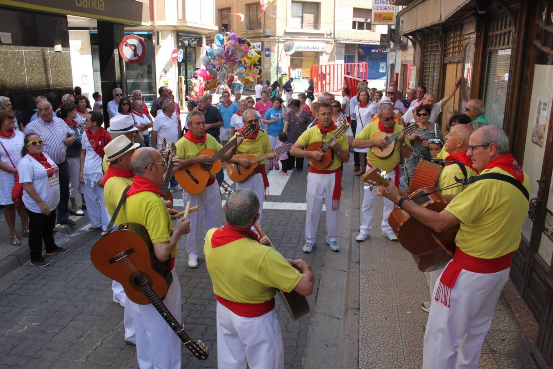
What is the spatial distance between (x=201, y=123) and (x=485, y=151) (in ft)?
12.1

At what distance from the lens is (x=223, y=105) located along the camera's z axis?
1151 centimetres

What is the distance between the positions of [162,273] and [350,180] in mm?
7739

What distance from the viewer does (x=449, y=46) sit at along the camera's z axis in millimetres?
10688

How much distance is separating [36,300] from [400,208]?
4339 millimetres

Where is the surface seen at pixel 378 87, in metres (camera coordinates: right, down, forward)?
(8.84, -8.38, 39.66)

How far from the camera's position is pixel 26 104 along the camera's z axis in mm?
10414

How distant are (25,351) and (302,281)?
312 centimetres

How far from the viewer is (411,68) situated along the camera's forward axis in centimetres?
1562

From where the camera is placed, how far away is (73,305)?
5.22 meters

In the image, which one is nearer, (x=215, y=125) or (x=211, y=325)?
(x=211, y=325)

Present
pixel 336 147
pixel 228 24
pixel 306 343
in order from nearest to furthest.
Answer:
pixel 306 343 < pixel 336 147 < pixel 228 24

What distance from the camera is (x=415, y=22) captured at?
34.9ft

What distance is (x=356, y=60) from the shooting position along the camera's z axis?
46.7 metres

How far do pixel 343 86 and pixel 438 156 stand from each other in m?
27.2

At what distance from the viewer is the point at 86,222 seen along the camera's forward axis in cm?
809

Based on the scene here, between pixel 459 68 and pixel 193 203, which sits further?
pixel 459 68

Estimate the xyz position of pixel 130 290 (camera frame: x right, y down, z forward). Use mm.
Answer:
(-1109, 809, 3475)

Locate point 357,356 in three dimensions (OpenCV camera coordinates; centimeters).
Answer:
(75, 159, 423)

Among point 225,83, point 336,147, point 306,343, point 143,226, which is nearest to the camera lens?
point 143,226

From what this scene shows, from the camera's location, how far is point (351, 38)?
1788 inches

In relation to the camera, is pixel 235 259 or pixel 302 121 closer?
pixel 235 259

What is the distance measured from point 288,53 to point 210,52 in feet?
64.4
